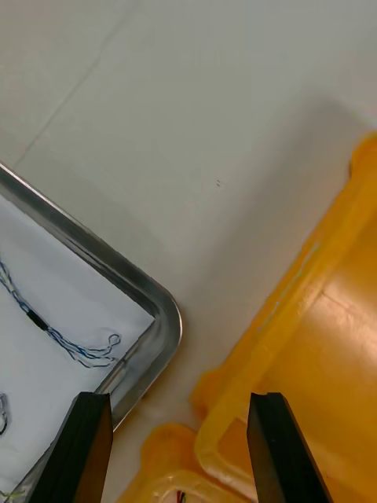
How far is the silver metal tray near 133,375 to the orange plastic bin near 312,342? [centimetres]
15.8

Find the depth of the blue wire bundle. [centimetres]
25.5

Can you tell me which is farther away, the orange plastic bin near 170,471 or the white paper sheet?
white paper sheet

